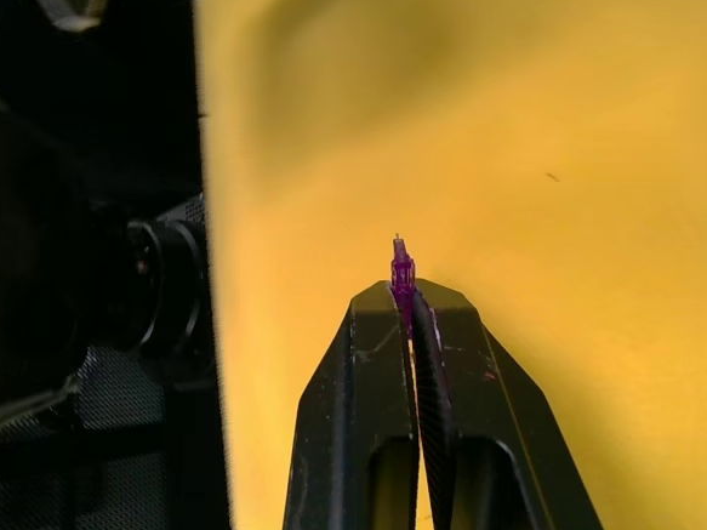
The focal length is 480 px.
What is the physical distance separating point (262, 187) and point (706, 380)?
131 mm

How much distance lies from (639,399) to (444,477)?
0.048m

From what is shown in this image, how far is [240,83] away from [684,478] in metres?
0.176

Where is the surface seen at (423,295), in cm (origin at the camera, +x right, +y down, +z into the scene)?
(1.3, 0.5, 8.7)

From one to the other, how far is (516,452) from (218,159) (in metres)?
0.151

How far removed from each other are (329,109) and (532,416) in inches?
4.44

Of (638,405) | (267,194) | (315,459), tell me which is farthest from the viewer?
(267,194)

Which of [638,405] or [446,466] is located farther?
[638,405]

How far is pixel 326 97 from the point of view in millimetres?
149

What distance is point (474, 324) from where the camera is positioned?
0.248 feet

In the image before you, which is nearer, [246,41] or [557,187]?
[557,187]

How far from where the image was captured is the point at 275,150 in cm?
16.0

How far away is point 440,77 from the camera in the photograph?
124mm

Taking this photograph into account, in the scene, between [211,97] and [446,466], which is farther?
[211,97]

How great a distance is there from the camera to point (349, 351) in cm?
7.1

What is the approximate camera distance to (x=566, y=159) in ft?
0.335

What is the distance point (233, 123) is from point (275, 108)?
22 mm

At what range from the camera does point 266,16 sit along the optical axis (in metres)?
0.174

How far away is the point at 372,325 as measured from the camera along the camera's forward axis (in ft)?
0.246

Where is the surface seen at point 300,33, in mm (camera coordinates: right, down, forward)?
(-18, -79, 161)

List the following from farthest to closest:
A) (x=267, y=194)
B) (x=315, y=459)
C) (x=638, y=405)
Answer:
1. (x=267, y=194)
2. (x=638, y=405)
3. (x=315, y=459)

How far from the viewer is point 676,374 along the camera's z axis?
8.5 cm

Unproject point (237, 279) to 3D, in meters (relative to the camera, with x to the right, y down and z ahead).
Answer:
(-0.039, 0.005, 0.160)
